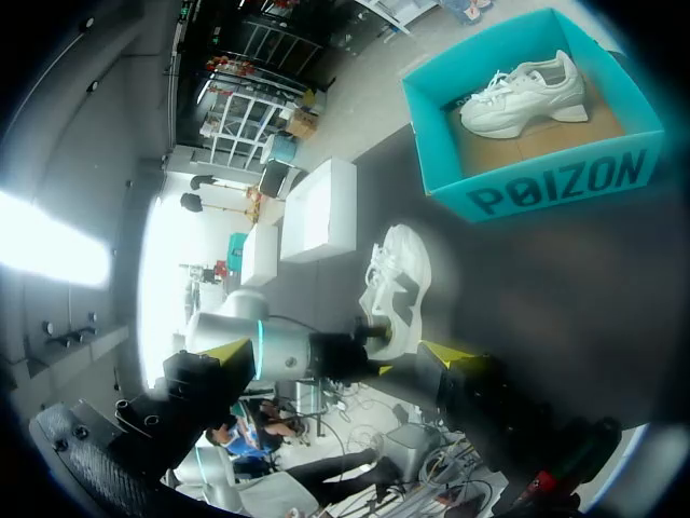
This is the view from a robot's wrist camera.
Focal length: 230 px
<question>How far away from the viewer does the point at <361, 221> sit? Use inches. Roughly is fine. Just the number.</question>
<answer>26</answer>
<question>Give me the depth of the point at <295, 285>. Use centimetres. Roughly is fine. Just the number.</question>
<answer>101</answer>
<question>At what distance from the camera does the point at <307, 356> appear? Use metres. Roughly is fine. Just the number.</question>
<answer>0.33</answer>
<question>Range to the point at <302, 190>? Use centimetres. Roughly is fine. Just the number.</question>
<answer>89</answer>
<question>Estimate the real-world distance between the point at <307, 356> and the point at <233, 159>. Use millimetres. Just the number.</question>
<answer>5249</answer>
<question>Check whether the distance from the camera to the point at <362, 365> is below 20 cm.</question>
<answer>no</answer>
